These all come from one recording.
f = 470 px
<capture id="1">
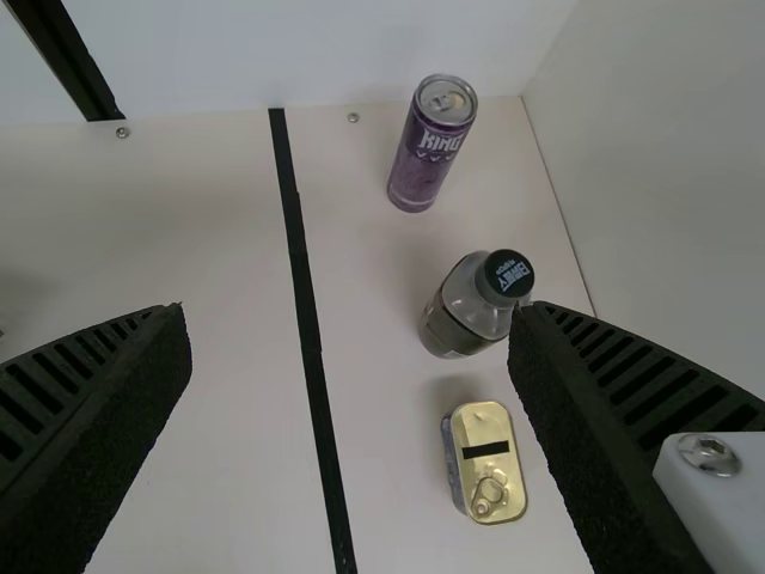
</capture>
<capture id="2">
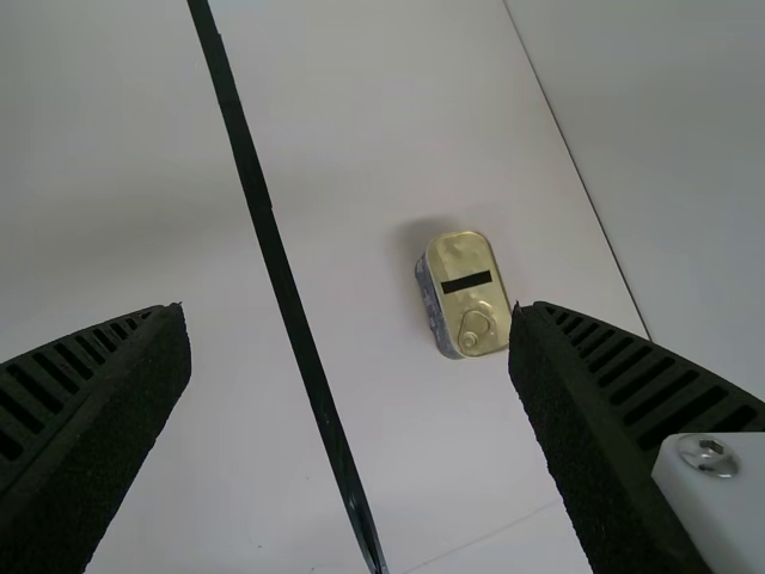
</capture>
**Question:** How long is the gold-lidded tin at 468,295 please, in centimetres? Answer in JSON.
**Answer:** {"answer_cm": 9.9}

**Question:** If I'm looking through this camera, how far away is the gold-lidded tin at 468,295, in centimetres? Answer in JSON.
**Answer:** {"answer_cm": 37.0}

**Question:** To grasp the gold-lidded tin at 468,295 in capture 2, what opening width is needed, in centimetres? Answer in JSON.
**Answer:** {"answer_cm": 6.7}

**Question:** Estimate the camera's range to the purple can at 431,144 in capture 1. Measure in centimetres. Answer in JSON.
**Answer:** {"answer_cm": 40.9}

